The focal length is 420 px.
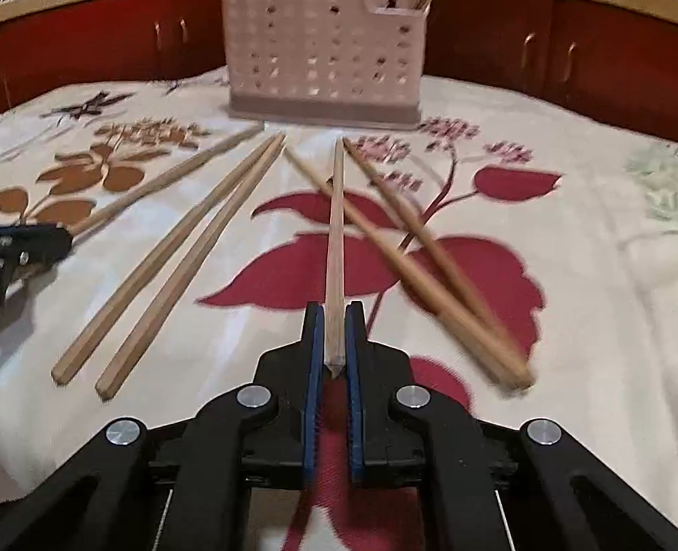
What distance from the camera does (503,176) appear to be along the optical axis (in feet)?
0.924

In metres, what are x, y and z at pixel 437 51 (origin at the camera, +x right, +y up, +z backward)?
(0.201, 0.441, -0.734)

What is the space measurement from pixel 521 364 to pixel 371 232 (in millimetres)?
107

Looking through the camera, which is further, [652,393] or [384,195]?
[384,195]

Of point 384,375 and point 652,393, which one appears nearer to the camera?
point 384,375

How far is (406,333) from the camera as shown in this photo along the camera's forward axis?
17.0 cm

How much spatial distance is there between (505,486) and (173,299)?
0.156 metres

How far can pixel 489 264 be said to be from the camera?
203 mm

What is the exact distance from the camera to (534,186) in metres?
0.270

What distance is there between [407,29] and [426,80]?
280mm

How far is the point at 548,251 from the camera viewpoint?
0.691ft

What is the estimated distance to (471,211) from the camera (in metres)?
0.243

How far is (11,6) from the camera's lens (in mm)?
503

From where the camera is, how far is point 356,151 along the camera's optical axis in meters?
0.306

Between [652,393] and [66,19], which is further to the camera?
[66,19]

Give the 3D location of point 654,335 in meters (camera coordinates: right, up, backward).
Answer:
(0.149, -0.035, -0.158)

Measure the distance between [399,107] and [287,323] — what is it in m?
0.241

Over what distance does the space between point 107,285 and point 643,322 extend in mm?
264

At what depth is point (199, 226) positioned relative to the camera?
0.744 ft

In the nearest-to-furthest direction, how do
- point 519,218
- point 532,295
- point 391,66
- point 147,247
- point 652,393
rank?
point 652,393
point 532,295
point 147,247
point 519,218
point 391,66

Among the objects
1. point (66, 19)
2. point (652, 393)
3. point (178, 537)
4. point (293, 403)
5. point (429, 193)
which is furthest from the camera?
point (66, 19)

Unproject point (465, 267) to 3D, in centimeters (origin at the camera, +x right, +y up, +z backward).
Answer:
(6.2, 0.3, -20.0)

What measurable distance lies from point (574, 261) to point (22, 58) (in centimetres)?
97.4
